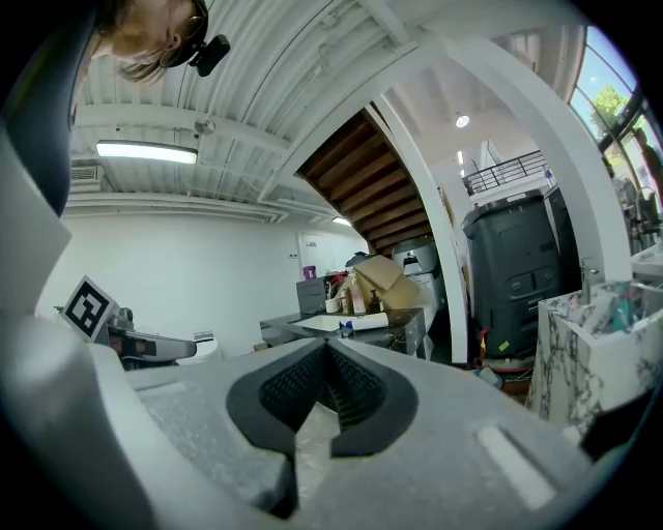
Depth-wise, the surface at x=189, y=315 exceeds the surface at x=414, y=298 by 0.8 m.
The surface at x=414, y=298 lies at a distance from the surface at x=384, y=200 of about 1.7 m.
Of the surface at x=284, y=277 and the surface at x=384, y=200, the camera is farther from the surface at x=284, y=277.
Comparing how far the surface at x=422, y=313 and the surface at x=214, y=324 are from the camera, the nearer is the surface at x=422, y=313.
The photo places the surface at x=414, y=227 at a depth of 2.5 m.
